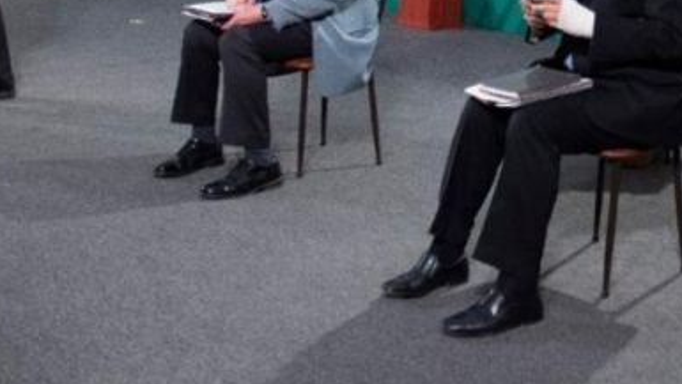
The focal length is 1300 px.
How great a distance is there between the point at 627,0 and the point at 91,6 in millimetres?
5503

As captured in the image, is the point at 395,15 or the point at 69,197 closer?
the point at 69,197

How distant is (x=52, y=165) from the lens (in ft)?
14.9

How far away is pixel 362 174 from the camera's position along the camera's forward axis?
4.48 meters

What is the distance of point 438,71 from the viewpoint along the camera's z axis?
20.8 ft

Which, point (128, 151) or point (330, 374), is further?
point (128, 151)

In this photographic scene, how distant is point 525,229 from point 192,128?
188cm

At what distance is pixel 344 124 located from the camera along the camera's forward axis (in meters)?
5.17

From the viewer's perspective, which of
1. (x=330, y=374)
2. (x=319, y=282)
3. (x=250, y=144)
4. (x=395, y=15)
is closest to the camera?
(x=330, y=374)

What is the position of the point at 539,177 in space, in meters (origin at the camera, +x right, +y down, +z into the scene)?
(0.47, -0.03, 3.06)

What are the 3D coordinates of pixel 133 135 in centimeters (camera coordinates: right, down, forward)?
(-76, -22, 496)

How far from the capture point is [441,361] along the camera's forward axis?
2958mm

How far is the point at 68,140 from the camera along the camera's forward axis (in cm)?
486

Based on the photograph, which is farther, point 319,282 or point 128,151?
point 128,151

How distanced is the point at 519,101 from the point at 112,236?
4.48 feet

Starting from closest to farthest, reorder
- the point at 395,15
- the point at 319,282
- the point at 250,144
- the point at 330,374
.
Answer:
the point at 330,374 → the point at 319,282 → the point at 250,144 → the point at 395,15

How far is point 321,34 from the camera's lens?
416 cm

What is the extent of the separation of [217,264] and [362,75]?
955 millimetres

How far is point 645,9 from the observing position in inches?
123

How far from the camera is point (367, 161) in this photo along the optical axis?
4.64m

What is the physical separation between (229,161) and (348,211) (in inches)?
27.1

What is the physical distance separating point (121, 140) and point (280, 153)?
595 millimetres

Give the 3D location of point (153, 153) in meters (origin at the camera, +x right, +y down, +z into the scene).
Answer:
(-0.65, -0.14, 4.71)
